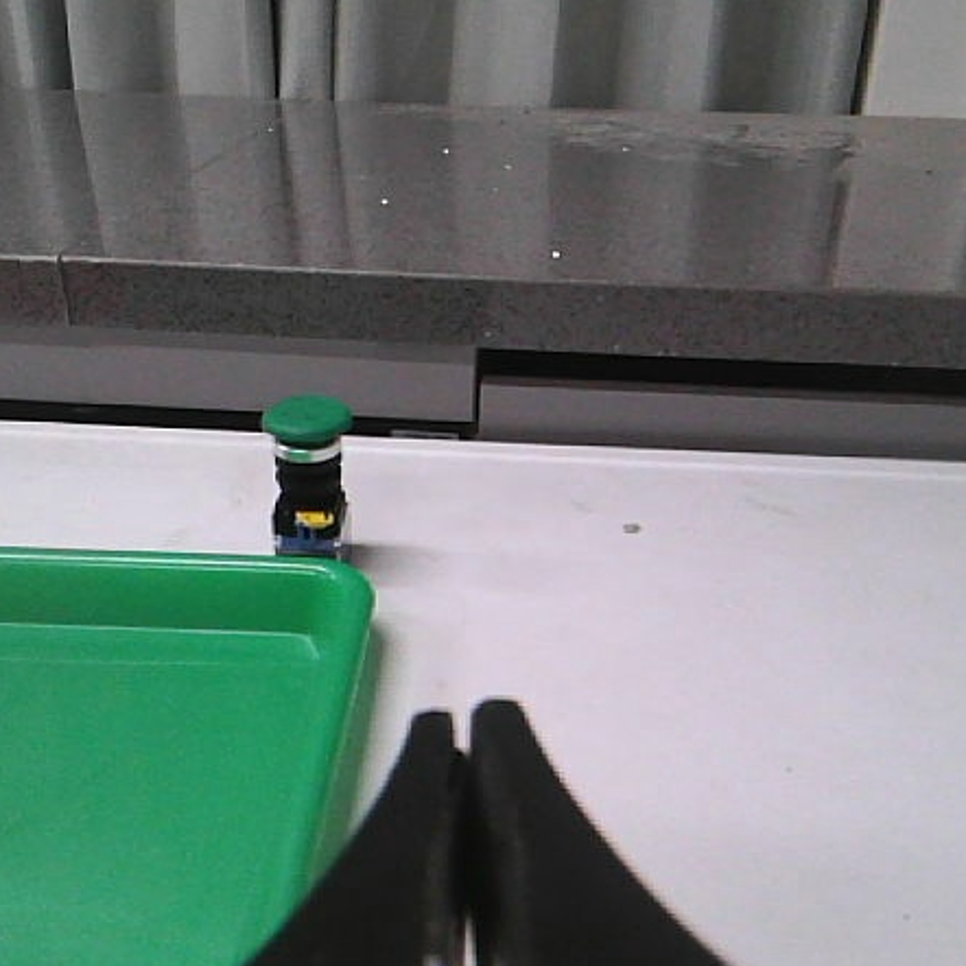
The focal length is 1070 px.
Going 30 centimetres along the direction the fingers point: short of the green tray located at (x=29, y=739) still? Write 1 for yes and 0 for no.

0

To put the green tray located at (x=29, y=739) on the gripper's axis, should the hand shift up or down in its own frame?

down

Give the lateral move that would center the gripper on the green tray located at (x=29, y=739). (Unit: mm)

157 left

